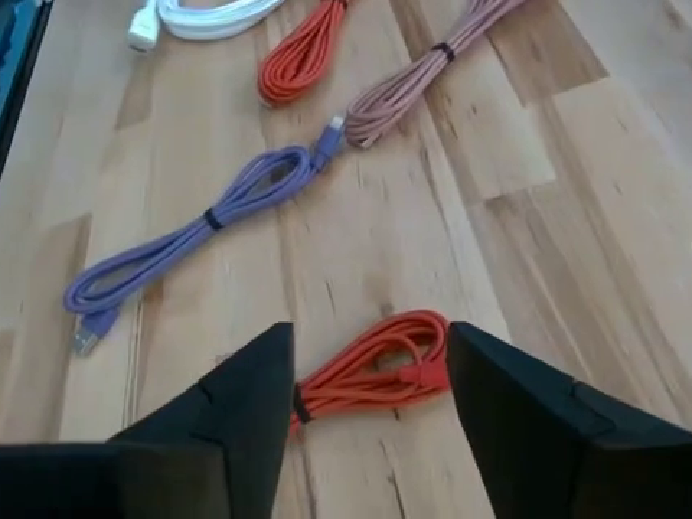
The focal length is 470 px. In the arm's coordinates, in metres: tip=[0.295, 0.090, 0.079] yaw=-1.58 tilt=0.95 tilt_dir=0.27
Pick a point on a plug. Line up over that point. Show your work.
Plug: at (146, 23)
Going straight down, the gripper lands at: (441, 417)
Gap right in the image: about -0.180 m
Gap up in the image: about 0.292 m
Image right, in the arm's axes = (cos(yaw), sin(yaw)) = (cos(-1.58), sin(-1.58)) = (-0.009, -1.000)
Image up, in the arm's axes = (-sin(yaw), cos(yaw)) = (1.000, -0.009)
Move = gap right * image right + gap up * image up = -0.180 * (-0.009, -1.000) + 0.292 * (1.000, -0.009) = (0.294, 0.177) m
Target = tip + move = (0.295, 0.090) + (0.294, 0.177) = (0.589, 0.267) m
Distance to move = sqrt(0.294^2 + 0.177^2) = 0.343 m
Already lined up (within 0.02 m)? 0.343 >= 0.02, so no
